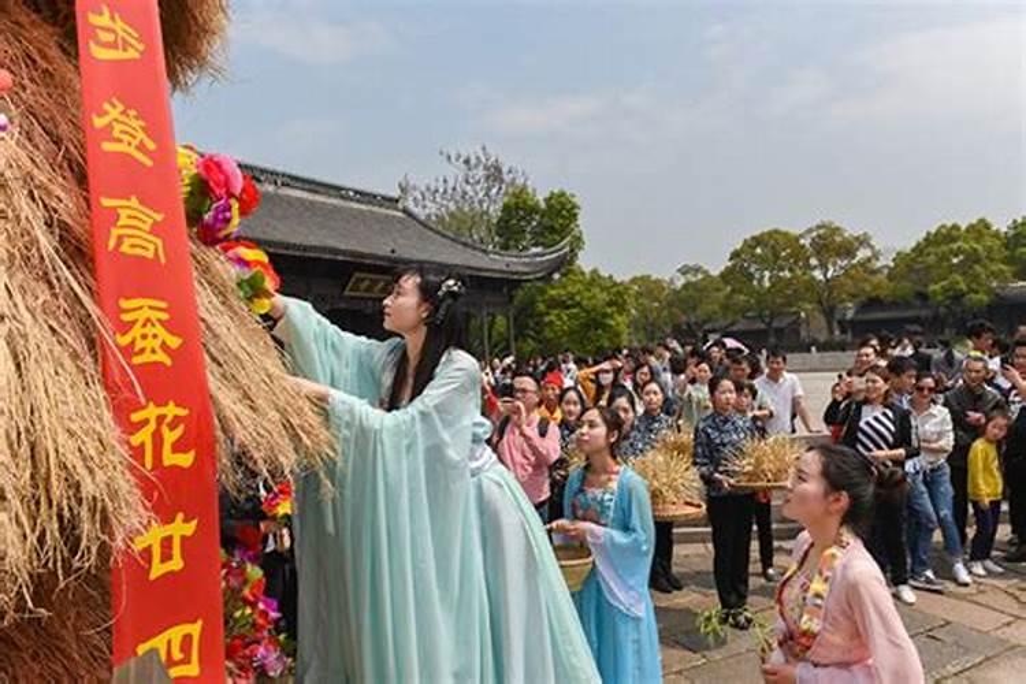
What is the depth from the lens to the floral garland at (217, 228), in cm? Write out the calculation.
Edge pixels: (221, 154), (257, 315)
Physical size parallel to the image plane ≈ 38.3 cm
Size in the image = √((257 - 221)² + (315 - 154)²) = 165 px
Focal length ≈ 760 px
Depth = focal length × physical size / size in the image = 760 × 38.3 / 165 = 176.4 cm
